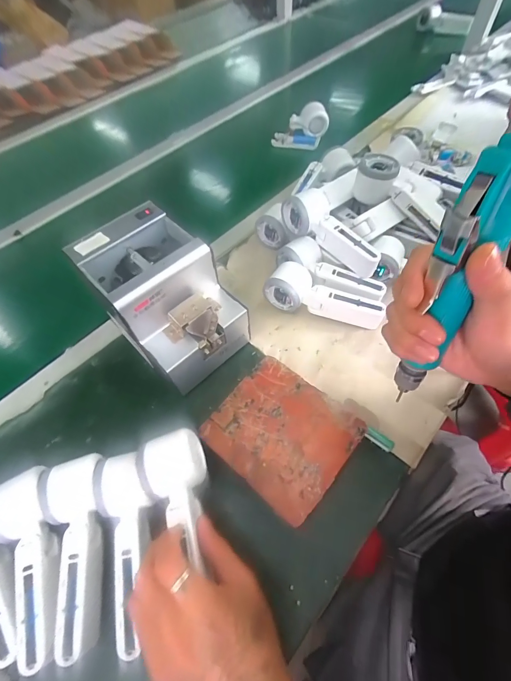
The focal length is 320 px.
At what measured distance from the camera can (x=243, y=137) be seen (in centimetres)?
144.2

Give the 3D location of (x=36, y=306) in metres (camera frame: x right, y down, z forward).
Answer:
(-0.764, -0.117, 1.122)

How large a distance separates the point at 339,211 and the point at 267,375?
0.322 meters

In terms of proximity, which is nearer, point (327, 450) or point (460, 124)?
point (327, 450)

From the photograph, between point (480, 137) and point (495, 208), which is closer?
point (495, 208)

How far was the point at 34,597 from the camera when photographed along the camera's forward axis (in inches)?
11.33

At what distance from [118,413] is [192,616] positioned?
252 millimetres

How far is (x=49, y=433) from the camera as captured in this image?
1.313 ft

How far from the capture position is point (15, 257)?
105.2 centimetres

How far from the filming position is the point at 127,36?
993mm

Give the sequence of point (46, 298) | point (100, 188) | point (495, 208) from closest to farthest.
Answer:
point (495, 208) → point (100, 188) → point (46, 298)

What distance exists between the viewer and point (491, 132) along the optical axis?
2.463ft

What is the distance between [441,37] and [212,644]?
172.0 centimetres

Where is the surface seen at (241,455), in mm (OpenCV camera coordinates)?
(-15, 122, 343)

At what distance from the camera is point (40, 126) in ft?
2.947

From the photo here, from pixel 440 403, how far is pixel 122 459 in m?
0.380

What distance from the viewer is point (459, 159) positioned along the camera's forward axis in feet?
2.055

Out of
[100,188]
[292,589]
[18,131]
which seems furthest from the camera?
[18,131]

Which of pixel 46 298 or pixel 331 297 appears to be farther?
pixel 46 298

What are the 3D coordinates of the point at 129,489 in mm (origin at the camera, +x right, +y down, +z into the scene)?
(-132, 156, 338)

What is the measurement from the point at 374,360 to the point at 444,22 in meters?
1.368

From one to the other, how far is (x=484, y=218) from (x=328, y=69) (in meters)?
1.361

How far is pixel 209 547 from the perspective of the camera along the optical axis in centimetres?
29.1
